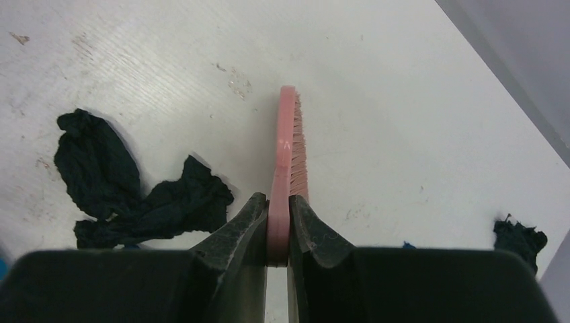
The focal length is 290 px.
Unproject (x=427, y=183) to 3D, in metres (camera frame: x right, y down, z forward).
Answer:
(0.169, 0.026, 0.338)

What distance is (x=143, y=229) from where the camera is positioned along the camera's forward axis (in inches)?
9.37

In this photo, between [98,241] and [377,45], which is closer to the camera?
[98,241]

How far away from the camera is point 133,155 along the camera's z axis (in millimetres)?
240

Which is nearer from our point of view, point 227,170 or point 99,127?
point 99,127

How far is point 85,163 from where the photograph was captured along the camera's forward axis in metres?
0.223

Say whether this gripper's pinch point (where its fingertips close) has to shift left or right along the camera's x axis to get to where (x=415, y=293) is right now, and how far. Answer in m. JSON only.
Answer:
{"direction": "right", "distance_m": 0.017}

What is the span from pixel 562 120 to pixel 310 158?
14.08 inches

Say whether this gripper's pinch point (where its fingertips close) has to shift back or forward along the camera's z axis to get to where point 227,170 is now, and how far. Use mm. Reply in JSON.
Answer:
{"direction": "forward", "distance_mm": 116}

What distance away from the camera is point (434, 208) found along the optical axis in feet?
1.134

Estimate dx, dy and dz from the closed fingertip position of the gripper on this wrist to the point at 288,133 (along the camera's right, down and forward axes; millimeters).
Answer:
(7, -35, 27)

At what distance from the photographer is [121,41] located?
227mm

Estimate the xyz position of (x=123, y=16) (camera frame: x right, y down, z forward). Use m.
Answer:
(-0.124, -0.113, 0.225)

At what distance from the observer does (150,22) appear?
9.12 inches

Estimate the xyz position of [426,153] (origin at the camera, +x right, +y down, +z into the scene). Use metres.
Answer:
(0.164, -0.008, 0.332)

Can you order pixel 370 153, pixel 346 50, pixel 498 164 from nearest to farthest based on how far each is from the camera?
pixel 346 50, pixel 370 153, pixel 498 164

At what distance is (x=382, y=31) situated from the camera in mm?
296

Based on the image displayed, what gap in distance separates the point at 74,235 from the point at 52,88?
116 millimetres

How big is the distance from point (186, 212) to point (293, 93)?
0.137 metres

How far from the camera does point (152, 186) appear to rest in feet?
0.811

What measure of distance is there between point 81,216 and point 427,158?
0.346m

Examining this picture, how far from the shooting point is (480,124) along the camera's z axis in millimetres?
352

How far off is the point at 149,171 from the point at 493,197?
40.7 cm

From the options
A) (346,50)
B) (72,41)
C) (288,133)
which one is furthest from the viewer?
(346,50)

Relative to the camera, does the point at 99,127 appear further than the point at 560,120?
No

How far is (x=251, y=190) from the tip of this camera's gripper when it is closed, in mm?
128

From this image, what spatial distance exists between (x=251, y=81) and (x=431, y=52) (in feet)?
0.670
